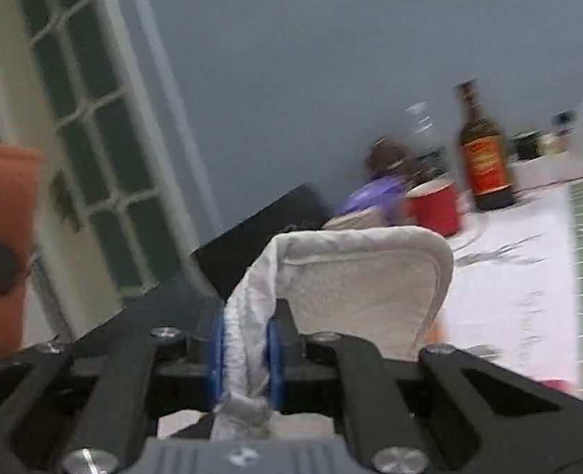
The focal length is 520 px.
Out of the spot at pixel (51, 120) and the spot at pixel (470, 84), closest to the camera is the spot at pixel (470, 84).
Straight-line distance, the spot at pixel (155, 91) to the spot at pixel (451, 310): one hundred eleven centimetres.
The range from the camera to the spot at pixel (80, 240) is two hundred four centimetres.
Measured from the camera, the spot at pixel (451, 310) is sixty-eight centimetres away.
